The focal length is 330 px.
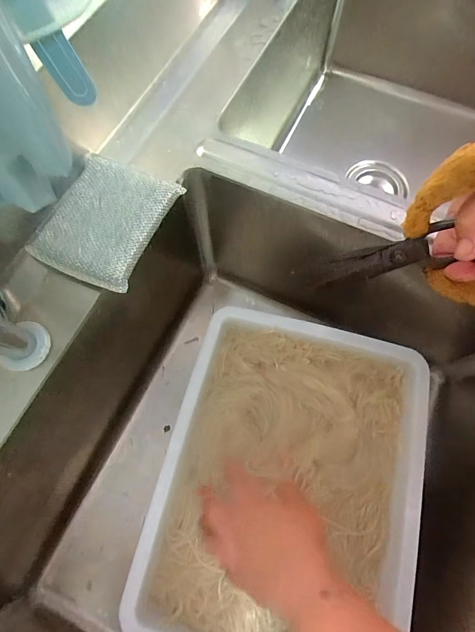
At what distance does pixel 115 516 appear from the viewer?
0.45m

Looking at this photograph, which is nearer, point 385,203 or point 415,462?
point 385,203

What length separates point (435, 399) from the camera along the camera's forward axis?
1.646ft

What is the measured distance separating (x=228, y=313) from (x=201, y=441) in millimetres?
160

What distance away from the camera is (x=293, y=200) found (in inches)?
12.66

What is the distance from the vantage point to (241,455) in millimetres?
397

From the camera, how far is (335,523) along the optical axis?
0.37 metres

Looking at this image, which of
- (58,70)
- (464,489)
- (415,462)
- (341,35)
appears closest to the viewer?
(58,70)

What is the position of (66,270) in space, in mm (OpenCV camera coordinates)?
(-148, -39, 286)

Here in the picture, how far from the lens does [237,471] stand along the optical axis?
1.279ft

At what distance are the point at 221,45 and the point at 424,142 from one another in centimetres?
52.4

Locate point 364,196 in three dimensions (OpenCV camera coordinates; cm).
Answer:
(12.2, -11.6, 32.1)

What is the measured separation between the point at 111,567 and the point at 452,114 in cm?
99.1

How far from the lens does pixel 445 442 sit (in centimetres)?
48.5

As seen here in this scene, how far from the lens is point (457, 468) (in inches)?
18.49

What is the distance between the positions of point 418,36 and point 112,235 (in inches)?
38.20

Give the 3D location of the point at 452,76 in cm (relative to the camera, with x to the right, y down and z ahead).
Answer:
(60.4, -67.2, 93.3)

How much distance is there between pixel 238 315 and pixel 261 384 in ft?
0.30

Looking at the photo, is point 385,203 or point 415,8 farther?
point 415,8

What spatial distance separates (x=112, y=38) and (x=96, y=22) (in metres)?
0.03

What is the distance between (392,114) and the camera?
2.280ft

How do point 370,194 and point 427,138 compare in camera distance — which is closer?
point 370,194

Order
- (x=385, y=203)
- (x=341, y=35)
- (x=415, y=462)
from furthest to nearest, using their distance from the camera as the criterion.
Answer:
(x=341, y=35) → (x=415, y=462) → (x=385, y=203)
